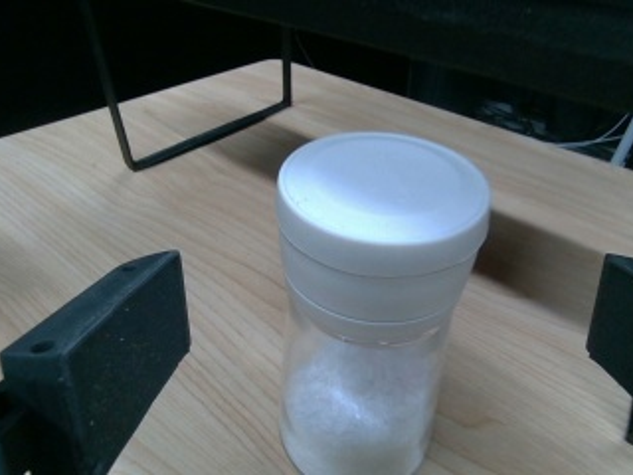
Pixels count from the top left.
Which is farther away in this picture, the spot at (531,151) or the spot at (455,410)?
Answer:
That would be the spot at (531,151).
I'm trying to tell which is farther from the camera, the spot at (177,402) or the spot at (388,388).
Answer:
The more distant is the spot at (177,402).
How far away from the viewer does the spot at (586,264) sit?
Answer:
It's roughly 24.5 centimetres from the lens.
